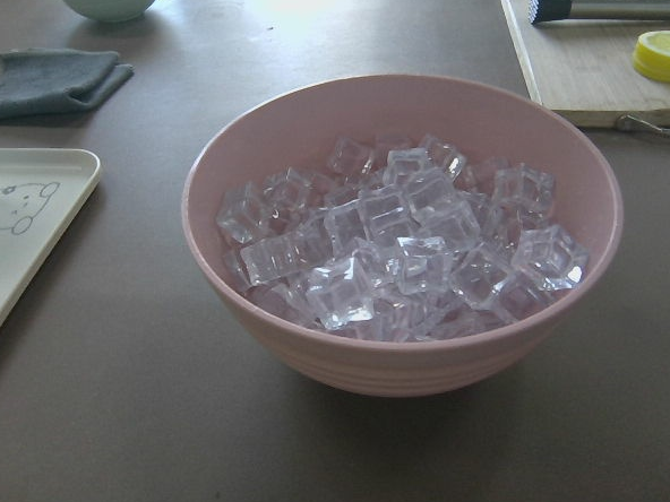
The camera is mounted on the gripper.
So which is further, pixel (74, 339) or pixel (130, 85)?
I think pixel (130, 85).
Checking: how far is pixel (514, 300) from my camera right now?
Close to 23.7cm.
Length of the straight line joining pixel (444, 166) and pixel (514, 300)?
Somewhere around 10.6cm.
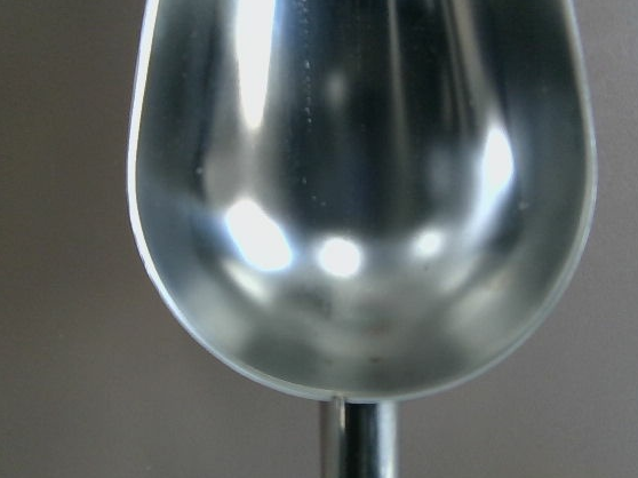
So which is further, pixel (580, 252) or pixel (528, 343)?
I think pixel (528, 343).
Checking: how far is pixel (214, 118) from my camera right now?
Close to 12.4cm.
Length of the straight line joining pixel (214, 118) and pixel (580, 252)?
Somewhere around 10.5cm.
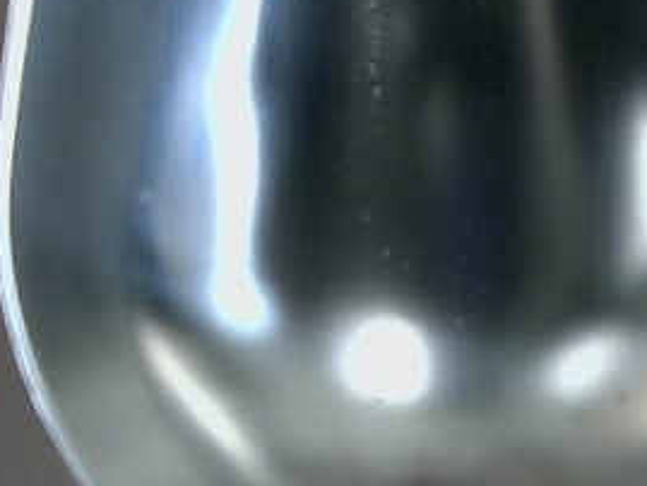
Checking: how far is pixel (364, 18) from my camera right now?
Close to 17.4cm.
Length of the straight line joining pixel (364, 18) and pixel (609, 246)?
Somewhere around 5.4cm.
